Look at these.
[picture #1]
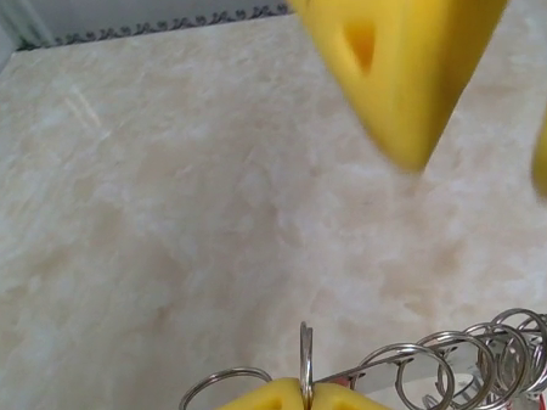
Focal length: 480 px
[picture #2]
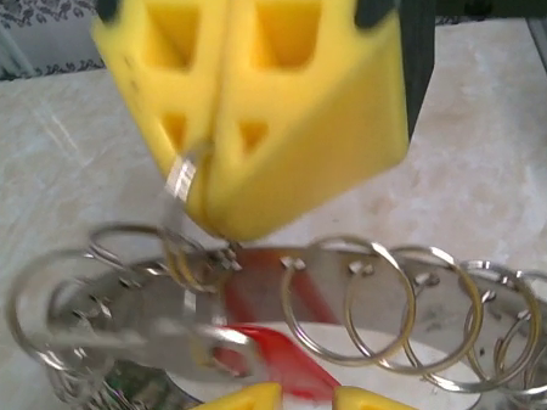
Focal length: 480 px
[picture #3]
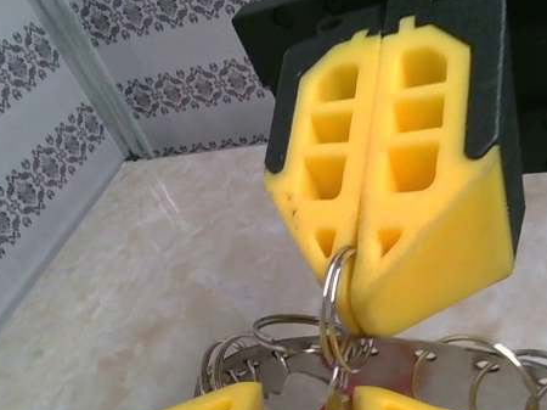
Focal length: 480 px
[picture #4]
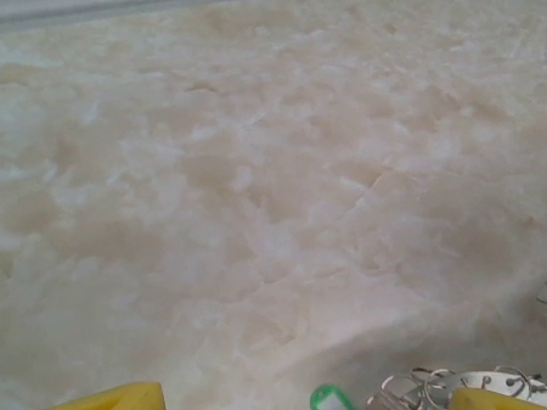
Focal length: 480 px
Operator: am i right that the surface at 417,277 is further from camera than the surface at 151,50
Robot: Nope.
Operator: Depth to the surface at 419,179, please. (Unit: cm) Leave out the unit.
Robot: 40.8
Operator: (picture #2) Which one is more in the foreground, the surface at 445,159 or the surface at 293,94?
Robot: surface at 293,94
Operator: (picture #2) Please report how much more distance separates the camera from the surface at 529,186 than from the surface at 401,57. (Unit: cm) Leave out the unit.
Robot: 31.8
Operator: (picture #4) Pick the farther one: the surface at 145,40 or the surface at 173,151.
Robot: surface at 145,40
